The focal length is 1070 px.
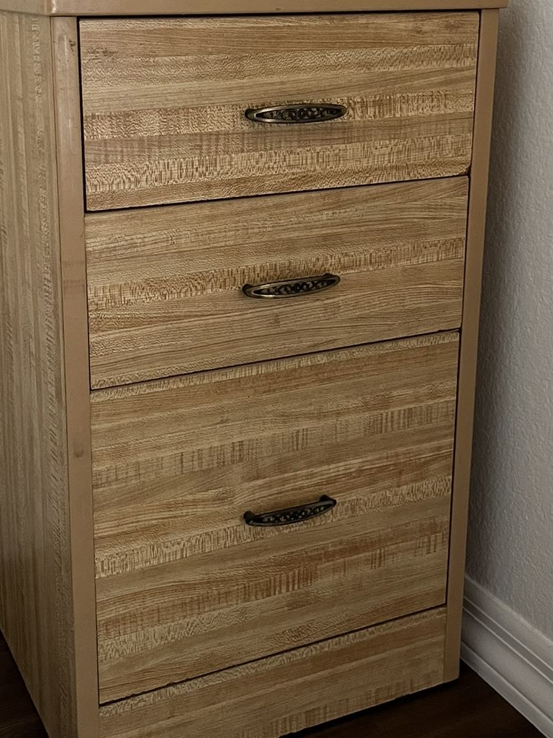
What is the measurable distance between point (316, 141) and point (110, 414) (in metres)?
0.31

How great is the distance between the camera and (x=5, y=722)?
1199 mm

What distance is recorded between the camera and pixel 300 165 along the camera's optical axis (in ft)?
3.23

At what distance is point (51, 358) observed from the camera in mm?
961

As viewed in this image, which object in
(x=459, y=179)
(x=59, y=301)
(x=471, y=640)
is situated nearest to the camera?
(x=59, y=301)

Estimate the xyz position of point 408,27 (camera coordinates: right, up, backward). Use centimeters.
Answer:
(13, 32, -100)

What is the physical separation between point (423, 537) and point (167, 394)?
1.22ft

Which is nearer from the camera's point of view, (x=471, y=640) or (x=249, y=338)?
(x=249, y=338)

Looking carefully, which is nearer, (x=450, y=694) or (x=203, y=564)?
(x=203, y=564)

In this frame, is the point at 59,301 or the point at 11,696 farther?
the point at 11,696

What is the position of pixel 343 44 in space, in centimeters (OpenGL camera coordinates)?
(6, 30, -96)

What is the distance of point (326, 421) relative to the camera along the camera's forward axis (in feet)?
3.59

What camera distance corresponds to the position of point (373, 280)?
1.07 metres

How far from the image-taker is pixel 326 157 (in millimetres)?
995

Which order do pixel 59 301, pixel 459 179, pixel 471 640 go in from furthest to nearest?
pixel 471 640 > pixel 459 179 > pixel 59 301

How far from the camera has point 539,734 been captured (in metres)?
1.22

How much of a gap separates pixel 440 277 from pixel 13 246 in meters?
0.43

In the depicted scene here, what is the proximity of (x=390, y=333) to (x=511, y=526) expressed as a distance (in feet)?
1.00

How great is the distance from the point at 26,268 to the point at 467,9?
495 millimetres

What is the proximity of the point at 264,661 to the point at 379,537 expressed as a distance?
0.17m

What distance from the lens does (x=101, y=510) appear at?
1.00 meters

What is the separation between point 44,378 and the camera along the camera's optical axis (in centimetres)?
99

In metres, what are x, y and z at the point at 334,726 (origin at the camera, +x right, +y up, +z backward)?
(0.06, -0.38, -1.21)
